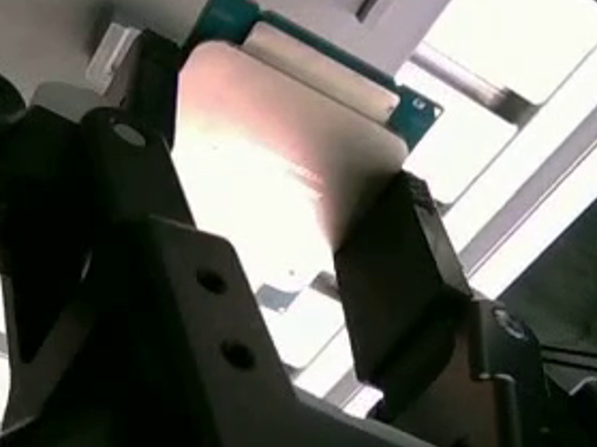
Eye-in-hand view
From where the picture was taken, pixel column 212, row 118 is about 14.2 centimetres away.
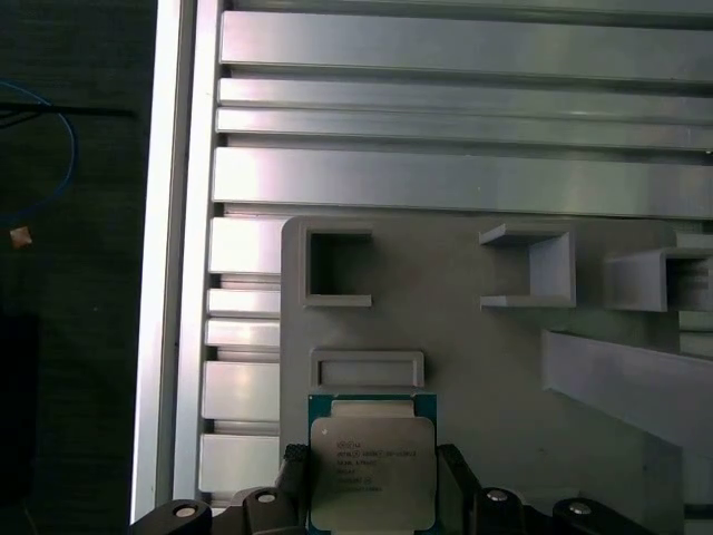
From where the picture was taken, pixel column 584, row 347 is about 19.8 centimetres away.
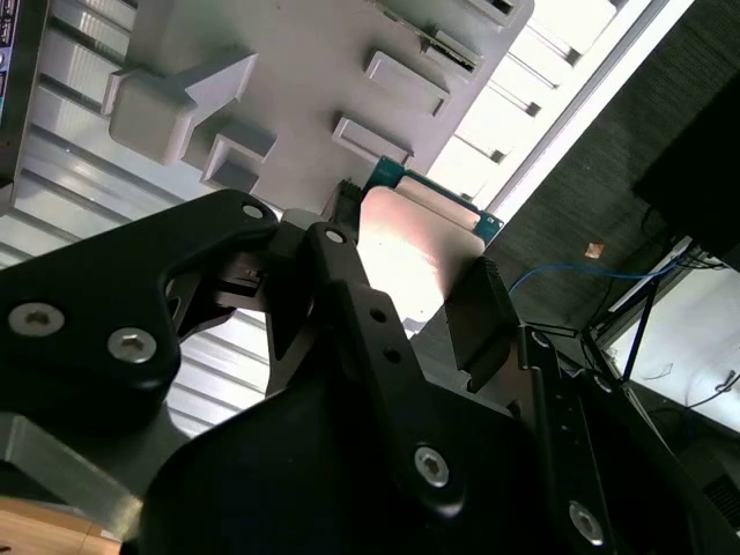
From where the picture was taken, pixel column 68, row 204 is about 36.4 centimetres away.
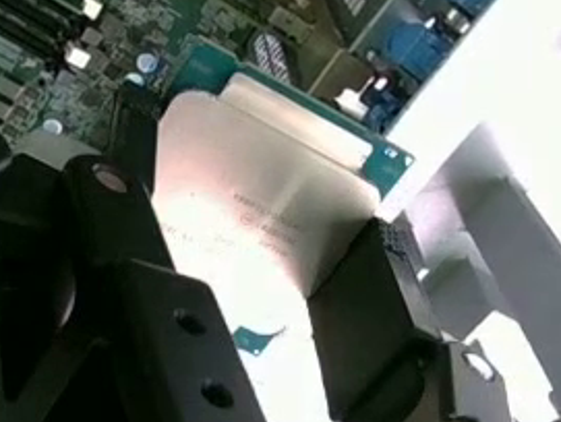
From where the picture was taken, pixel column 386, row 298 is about 13.9 centimetres away.
